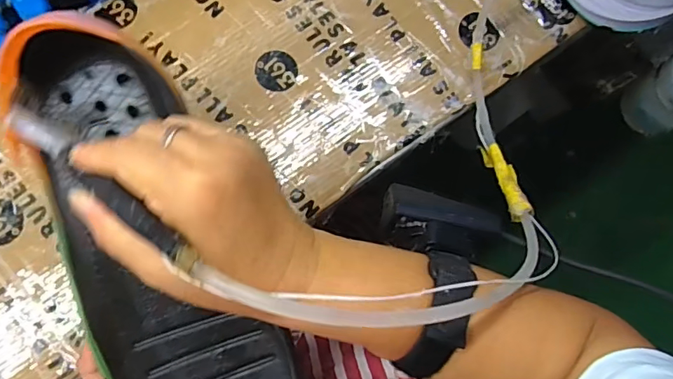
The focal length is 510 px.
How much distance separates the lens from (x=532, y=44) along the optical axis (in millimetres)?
410

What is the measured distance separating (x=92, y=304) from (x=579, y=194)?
44.84 inches

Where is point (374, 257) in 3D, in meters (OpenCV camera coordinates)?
(0.020, 0.035, 0.266)

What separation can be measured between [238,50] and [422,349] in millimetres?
270

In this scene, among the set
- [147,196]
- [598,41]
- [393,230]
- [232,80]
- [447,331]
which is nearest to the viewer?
[147,196]

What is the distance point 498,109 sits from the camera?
0.907m

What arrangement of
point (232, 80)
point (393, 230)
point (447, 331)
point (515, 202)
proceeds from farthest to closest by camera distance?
point (232, 80) > point (515, 202) > point (393, 230) > point (447, 331)

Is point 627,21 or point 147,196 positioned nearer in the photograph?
point 147,196

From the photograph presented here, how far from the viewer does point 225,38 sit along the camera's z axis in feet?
1.340

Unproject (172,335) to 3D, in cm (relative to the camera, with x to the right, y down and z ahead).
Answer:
(-9.9, 8.8, 30.9)

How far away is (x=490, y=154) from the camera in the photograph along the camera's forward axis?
38.7cm

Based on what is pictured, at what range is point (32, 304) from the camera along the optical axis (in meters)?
0.377

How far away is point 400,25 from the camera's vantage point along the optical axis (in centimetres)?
41.4

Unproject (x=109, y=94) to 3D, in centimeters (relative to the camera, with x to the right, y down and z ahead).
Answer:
(-13.0, -5.5, 29.7)

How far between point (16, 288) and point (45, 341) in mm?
45

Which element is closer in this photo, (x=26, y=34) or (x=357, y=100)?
(x=26, y=34)

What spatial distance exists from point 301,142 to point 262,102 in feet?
0.146

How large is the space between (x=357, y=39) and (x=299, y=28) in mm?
47

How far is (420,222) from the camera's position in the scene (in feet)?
0.994

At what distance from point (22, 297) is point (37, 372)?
55 millimetres

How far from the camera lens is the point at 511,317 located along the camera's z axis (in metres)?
0.270

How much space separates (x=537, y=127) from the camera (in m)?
1.174

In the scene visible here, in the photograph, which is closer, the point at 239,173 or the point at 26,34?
the point at 239,173
